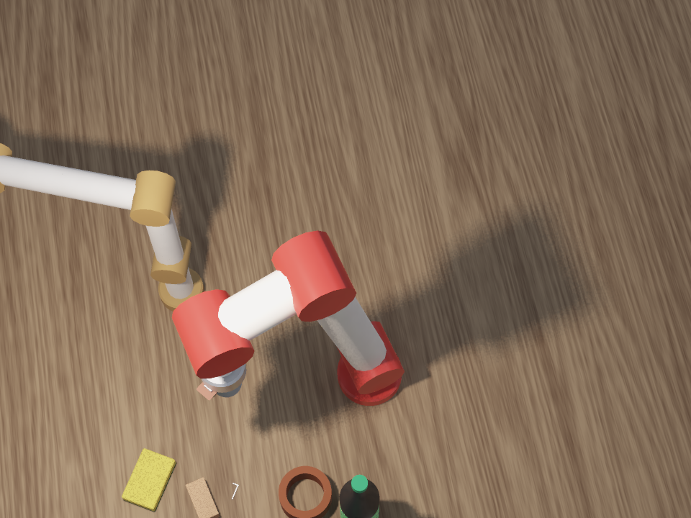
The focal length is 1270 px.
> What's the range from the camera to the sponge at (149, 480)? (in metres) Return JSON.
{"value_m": 2.59}
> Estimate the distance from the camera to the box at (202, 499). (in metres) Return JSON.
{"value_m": 2.57}
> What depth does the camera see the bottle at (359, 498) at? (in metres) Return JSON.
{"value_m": 2.35}
